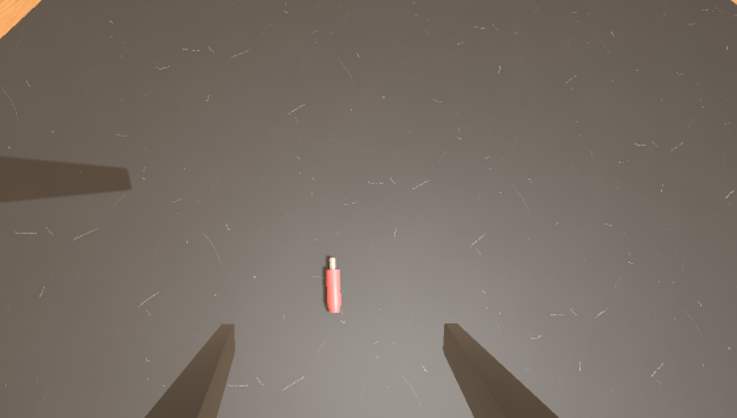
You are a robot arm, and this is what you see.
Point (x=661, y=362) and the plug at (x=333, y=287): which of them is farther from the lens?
Point (x=661, y=362) lies farther out.
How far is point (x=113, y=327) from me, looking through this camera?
The camera is 357 mm from point (x=113, y=327).
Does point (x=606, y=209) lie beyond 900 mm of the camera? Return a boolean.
false
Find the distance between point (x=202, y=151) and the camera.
Estimated at 403 mm.
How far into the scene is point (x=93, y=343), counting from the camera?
Looks like 351 mm.
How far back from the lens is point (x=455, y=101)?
It's roughly 487 mm from the lens.
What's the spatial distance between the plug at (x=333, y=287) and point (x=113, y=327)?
Looks like 187 mm.
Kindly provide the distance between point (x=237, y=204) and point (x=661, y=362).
It's about 446 mm.
